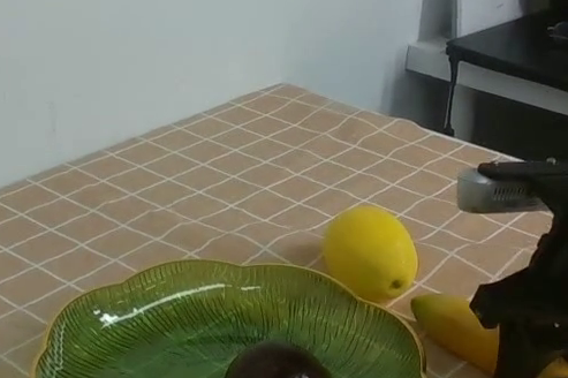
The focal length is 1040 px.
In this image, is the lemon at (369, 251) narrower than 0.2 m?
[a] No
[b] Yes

b

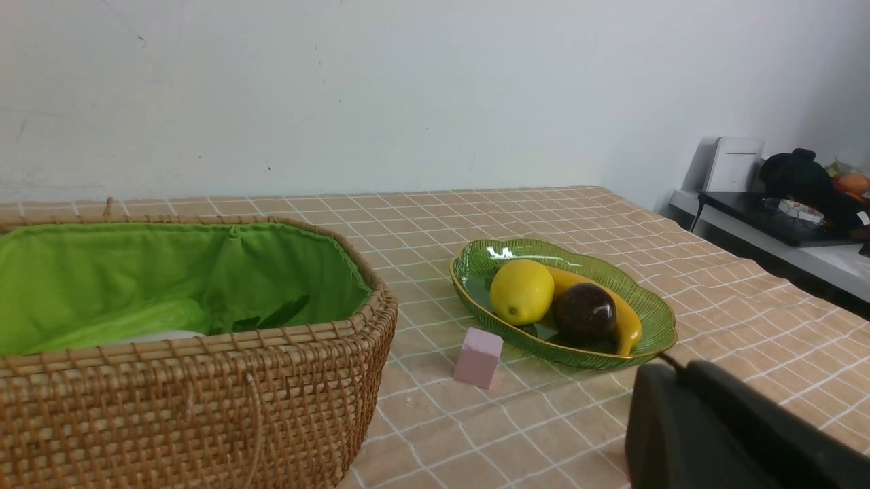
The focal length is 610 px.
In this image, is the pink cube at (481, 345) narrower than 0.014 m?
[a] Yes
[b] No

b

